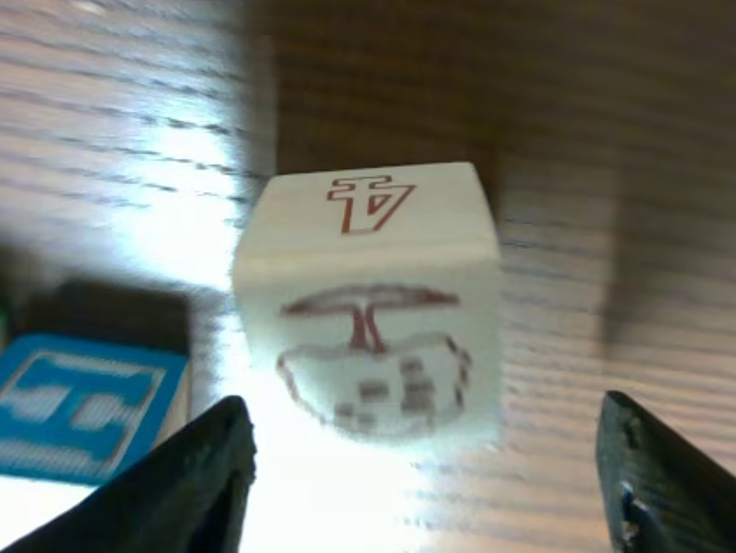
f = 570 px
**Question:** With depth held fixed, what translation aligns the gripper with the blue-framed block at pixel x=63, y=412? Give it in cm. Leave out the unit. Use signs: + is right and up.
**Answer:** -5.5, +0.9

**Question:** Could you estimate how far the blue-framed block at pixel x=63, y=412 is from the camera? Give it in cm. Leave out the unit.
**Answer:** 8.8

